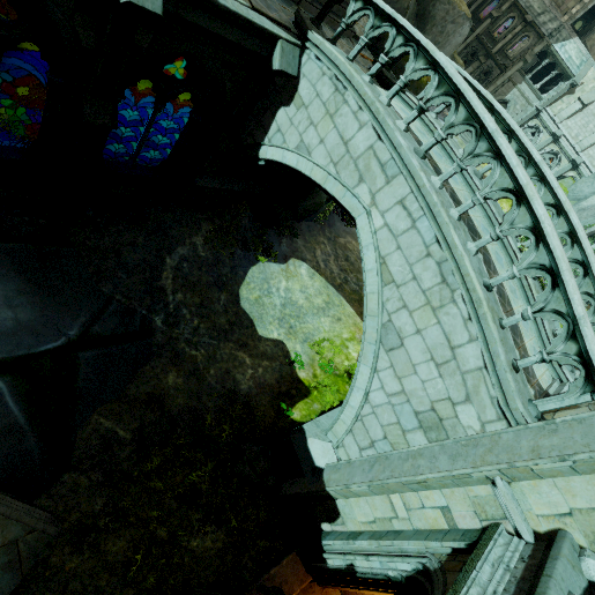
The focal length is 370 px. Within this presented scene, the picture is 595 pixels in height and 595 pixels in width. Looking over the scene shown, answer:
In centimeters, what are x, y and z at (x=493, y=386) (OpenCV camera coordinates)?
(316, 144, 618)

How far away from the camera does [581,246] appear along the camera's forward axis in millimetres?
7930

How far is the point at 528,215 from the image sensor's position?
5.88 metres

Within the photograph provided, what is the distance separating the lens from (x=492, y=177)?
20.2 ft

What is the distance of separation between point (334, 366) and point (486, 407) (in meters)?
6.43

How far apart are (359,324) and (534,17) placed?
3703 centimetres

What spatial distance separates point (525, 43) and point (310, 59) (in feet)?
134

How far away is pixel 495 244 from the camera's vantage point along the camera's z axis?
8.65 meters

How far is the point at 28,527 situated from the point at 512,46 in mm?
46571

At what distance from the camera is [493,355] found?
6.07 m

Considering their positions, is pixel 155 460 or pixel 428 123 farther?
pixel 428 123

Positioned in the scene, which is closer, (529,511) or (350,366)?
(529,511)

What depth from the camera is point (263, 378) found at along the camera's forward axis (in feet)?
35.9

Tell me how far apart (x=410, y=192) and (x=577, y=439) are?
4.51 metres

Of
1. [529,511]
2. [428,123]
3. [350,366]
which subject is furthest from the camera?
[350,366]

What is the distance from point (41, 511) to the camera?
264 inches

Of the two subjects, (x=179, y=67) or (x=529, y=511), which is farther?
(x=179, y=67)

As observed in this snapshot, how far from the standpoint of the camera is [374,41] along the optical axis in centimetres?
1122

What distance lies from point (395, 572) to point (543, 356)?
466 centimetres

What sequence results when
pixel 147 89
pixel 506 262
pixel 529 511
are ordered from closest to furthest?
1. pixel 529 511
2. pixel 506 262
3. pixel 147 89

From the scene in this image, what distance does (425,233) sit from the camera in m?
6.78

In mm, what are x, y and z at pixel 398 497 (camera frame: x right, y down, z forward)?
(1956, 3929, 7440)

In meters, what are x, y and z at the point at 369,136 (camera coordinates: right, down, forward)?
(1.40, -3.18, 7.35)
